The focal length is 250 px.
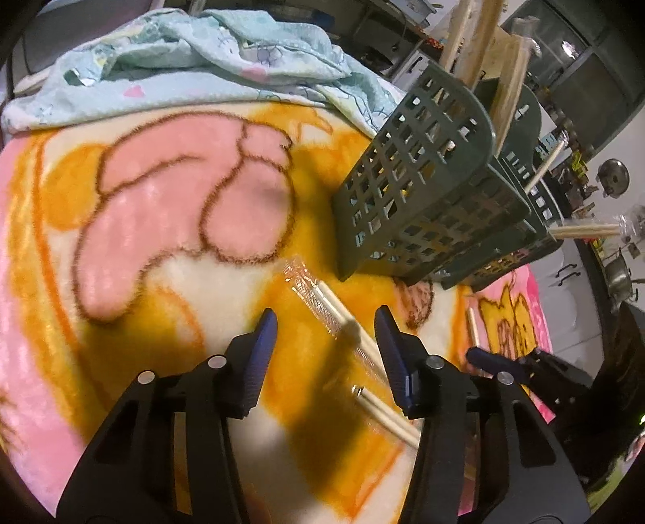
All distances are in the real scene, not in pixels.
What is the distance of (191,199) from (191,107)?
99 mm

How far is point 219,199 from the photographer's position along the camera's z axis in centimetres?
13.5

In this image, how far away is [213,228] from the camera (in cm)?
12.6

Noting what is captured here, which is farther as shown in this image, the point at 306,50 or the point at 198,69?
the point at 306,50

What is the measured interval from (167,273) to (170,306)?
16 millimetres

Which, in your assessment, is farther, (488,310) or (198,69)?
(488,310)

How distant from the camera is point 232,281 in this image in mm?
119

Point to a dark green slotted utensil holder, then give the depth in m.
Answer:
(427, 181), 0.098 m

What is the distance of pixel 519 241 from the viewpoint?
133mm

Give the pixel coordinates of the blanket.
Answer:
(161,202)

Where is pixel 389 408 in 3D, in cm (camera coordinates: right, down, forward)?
(4.0, 8.9, 12.3)

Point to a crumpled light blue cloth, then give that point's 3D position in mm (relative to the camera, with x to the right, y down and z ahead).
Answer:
(193, 61), at (-127, -194, 163)

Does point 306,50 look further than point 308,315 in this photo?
Yes

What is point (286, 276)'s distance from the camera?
0.134 m

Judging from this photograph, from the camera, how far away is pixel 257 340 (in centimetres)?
9.1

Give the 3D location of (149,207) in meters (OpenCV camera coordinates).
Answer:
(-0.096, -0.027, 0.112)

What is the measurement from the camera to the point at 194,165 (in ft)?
0.449

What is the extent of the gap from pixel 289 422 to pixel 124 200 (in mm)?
147

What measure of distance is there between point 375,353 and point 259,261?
8.4 centimetres

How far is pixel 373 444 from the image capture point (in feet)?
0.362
